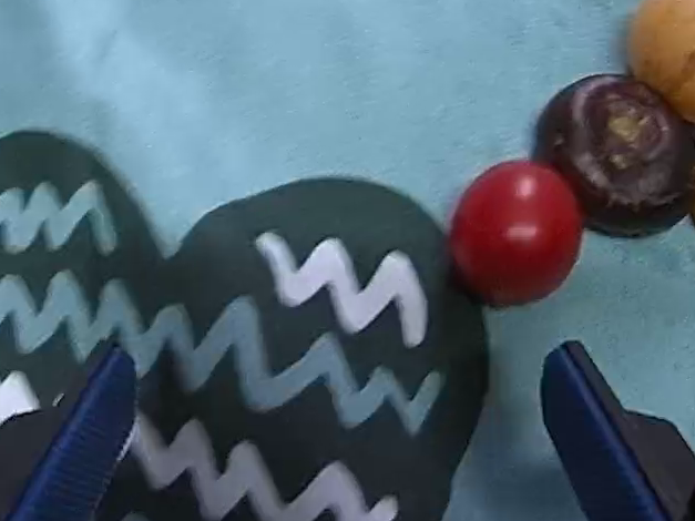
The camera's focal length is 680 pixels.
What's the minimum gripper opening that fits around the red round fruit at (517,220)?
A. 0.030 m
B. 0.065 m
C. 0.014 m
D. 0.006 m

A

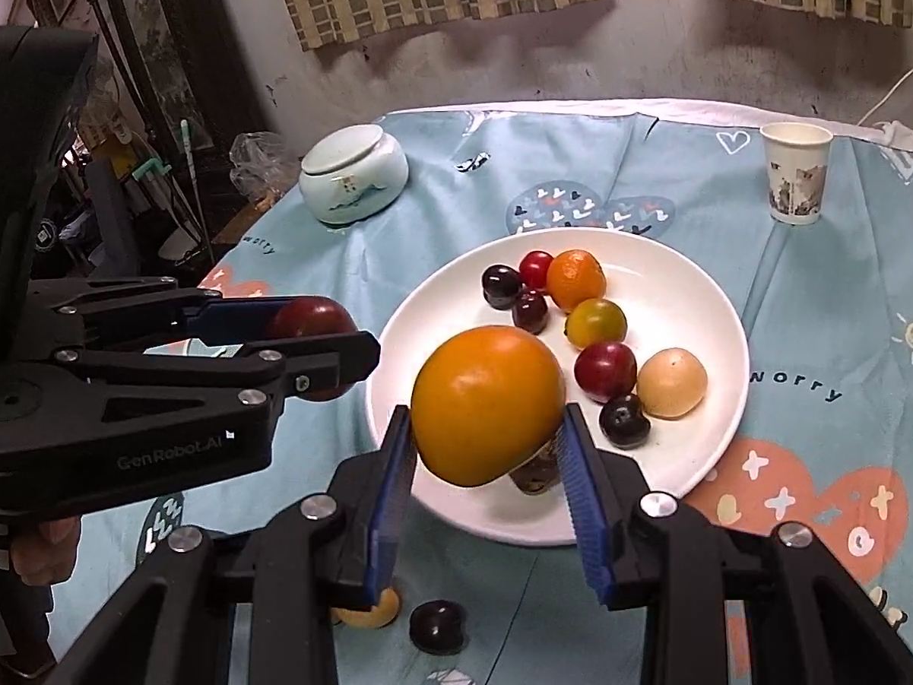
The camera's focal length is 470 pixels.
What's the minimum gripper opening that fits around the orange fruit at (489,388)?
A. 0.026 m
B. 0.038 m

B

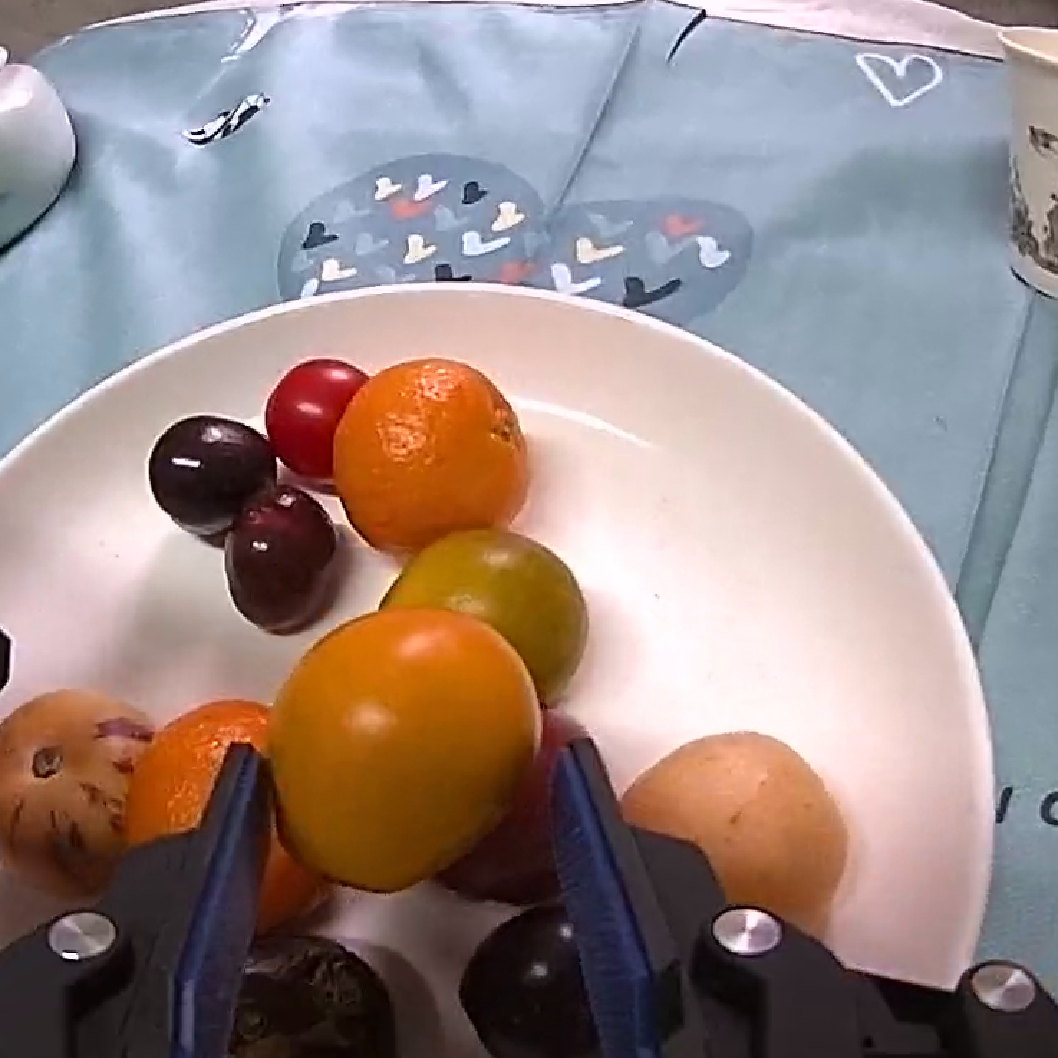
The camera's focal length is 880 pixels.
What's the minimum gripper opening that fits around the dark plum at (208,465)?
A. 0.008 m
B. 0.029 m
C. 0.015 m

B

